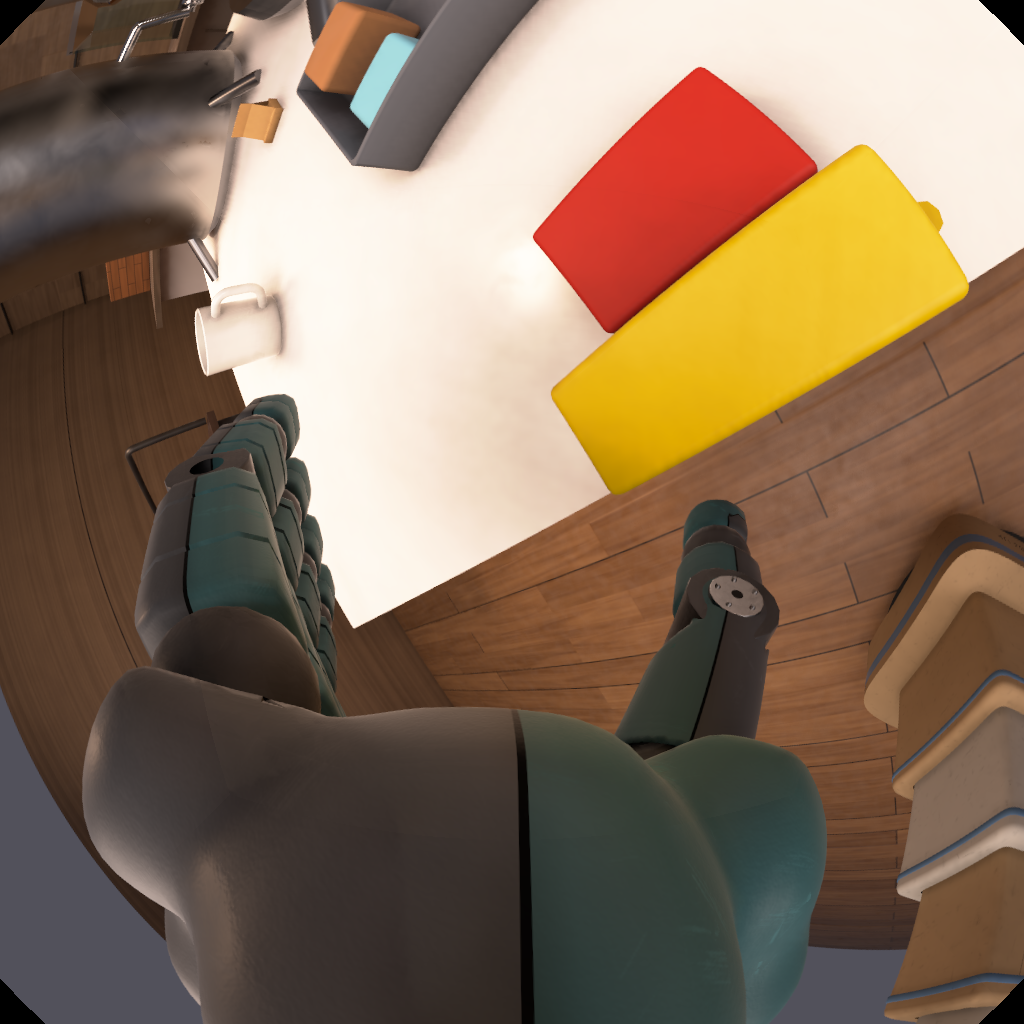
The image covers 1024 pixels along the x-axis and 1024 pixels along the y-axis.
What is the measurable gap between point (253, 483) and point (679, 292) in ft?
0.327

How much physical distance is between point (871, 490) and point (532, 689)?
1751mm

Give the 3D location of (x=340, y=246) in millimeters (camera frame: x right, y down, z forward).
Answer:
(-139, -216, 272)

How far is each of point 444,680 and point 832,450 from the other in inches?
105.12

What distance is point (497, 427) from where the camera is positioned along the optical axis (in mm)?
235

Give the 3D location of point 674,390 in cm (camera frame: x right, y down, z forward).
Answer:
(3.5, -2.6, 8.3)

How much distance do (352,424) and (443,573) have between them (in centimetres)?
15.9

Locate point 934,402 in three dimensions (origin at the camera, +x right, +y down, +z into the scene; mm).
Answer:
(893, -232, 535)

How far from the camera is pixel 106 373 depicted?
2.036 meters

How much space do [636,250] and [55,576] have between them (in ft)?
10.936

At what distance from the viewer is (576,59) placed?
0.107 m

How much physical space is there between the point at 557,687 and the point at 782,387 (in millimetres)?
1966

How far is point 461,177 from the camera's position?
17.7 centimetres

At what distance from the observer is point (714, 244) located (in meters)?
0.102

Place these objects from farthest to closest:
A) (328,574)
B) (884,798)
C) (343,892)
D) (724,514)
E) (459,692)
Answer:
(459,692) → (884,798) → (328,574) → (724,514) → (343,892)

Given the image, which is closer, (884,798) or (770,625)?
(770,625)

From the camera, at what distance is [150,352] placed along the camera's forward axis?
2311mm

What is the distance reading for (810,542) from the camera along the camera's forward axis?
0.860m

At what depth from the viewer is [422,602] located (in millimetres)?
2439

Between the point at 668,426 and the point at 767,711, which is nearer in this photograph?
the point at 668,426

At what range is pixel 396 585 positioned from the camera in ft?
1.383

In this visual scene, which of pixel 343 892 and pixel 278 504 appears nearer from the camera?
pixel 343 892

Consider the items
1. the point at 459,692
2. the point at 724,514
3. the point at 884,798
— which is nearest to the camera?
the point at 724,514
